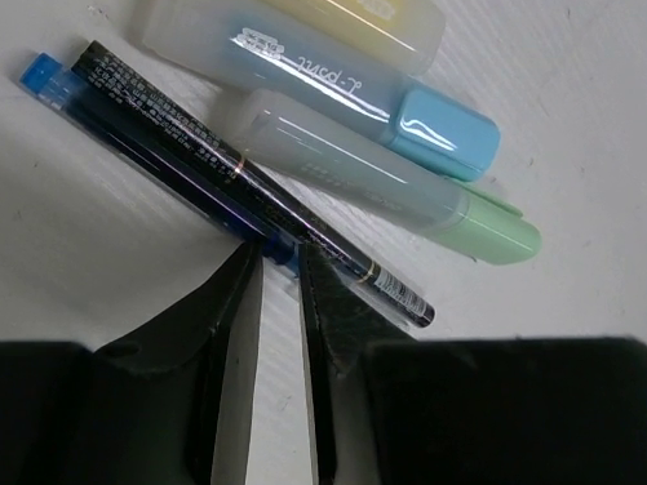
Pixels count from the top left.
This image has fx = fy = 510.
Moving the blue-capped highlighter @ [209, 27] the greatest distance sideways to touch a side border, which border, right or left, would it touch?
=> Right
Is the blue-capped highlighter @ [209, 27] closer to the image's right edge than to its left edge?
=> No
